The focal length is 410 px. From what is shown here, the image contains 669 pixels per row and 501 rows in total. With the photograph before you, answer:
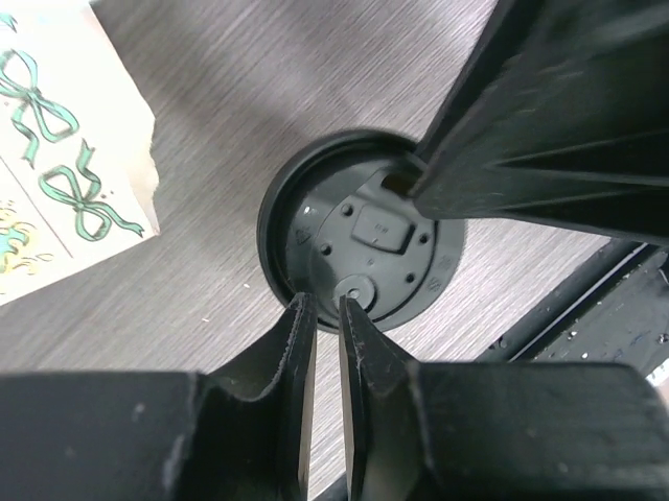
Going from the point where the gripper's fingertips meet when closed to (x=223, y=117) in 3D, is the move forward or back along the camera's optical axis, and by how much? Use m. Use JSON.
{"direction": "forward", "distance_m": 0.078}

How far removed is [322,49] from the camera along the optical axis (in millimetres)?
227

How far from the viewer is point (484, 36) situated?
0.355 feet

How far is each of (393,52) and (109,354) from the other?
252 mm

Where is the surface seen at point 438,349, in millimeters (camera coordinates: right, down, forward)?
(78, 73, 312)

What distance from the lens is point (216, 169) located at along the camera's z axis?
0.235 meters

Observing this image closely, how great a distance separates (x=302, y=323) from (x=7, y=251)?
3.90 inches

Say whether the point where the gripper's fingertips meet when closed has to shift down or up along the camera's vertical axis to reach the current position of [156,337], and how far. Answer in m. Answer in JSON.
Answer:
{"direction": "down", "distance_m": 0.036}

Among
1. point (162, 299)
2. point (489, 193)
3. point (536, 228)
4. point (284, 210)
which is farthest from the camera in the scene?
point (536, 228)

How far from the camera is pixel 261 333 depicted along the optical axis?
0.901 ft

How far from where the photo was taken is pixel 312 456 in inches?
12.55

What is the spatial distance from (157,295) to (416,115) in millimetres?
194

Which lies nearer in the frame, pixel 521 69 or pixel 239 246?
pixel 521 69

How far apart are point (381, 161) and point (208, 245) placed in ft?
0.459

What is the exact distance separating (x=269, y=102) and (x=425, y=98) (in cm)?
9.5

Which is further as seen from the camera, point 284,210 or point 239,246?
point 239,246

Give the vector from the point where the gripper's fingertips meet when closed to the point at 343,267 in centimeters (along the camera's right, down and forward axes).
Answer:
(0.6, -1.2, 0.8)

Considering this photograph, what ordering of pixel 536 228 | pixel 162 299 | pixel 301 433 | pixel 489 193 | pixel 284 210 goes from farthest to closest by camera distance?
pixel 536 228 > pixel 162 299 > pixel 284 210 > pixel 489 193 > pixel 301 433

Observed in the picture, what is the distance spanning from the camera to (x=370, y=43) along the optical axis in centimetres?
23.2

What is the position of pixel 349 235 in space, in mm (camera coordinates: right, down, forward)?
(5, -6, 154)

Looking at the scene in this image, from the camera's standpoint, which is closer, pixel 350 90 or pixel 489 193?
pixel 489 193

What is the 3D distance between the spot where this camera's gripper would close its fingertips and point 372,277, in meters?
0.023

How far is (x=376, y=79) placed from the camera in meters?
0.239

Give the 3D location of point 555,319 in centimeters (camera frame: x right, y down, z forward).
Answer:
(18.9, 5.8, 34.9)

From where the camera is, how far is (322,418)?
1.013 feet

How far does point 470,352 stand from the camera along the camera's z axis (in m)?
0.320

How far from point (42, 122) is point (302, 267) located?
0.093 m
